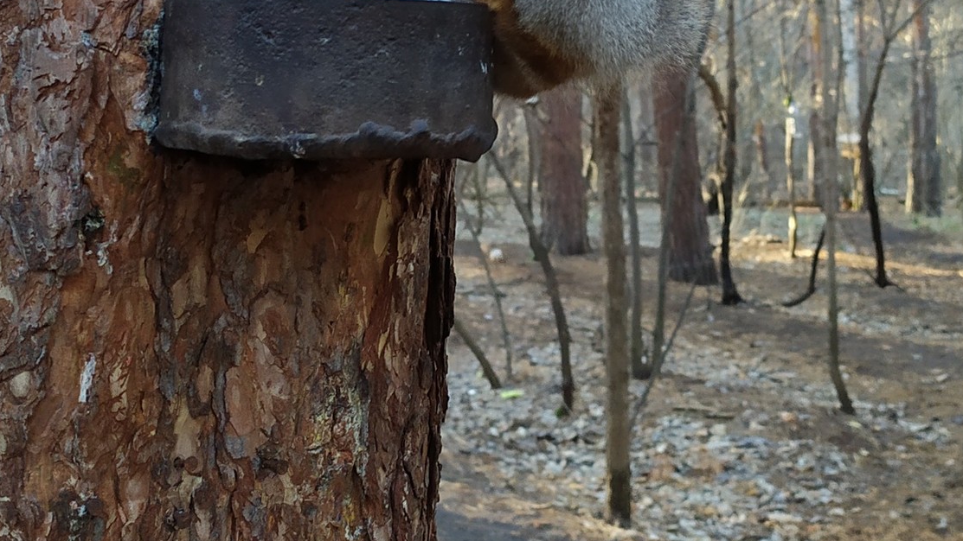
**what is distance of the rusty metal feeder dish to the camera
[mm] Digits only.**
723

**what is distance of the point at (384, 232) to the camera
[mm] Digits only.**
814

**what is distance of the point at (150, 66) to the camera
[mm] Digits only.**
755

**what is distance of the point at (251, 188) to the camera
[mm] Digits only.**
772

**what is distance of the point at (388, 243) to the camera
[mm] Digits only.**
818

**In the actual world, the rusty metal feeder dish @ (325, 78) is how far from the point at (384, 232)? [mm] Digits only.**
112

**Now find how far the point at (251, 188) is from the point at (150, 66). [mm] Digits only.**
61

